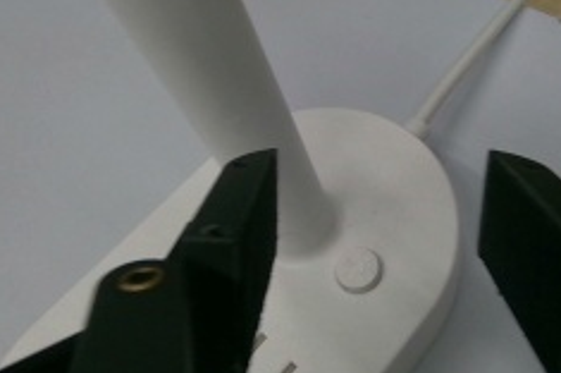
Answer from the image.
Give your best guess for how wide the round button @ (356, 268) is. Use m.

Somewhere near 0.014 m.

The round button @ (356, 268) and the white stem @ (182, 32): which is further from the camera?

The round button is farther.

